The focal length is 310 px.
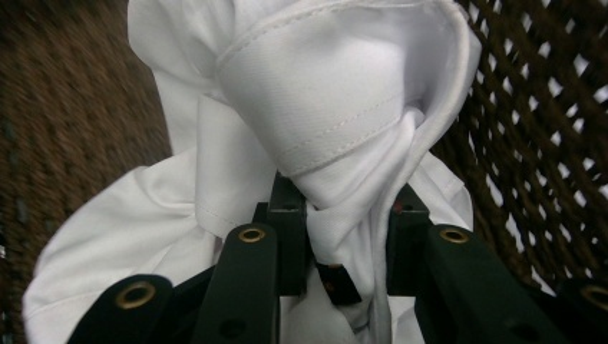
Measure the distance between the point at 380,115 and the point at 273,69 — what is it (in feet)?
0.094

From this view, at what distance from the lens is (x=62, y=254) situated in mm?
149

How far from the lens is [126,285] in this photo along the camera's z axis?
60mm

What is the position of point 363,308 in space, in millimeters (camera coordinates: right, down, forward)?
(17, 38, 87)

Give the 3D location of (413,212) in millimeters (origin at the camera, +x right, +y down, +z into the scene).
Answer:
(27, 10, 77)

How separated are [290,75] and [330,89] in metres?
0.010

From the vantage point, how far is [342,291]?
0.277 ft

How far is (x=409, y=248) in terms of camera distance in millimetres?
78

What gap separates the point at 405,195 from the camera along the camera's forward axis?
83mm

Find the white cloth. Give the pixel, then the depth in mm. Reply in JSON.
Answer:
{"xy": [323, 92], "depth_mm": 75}

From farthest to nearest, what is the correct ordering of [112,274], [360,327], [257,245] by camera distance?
[112,274] → [360,327] → [257,245]

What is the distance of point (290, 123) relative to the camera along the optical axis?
0.254ft

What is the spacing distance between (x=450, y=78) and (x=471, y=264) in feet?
0.150

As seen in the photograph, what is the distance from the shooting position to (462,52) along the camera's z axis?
7.7cm

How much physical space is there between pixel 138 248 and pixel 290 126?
0.118 m

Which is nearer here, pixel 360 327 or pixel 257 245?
pixel 257 245

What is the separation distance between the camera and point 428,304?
7.3cm

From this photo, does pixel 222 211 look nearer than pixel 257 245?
No
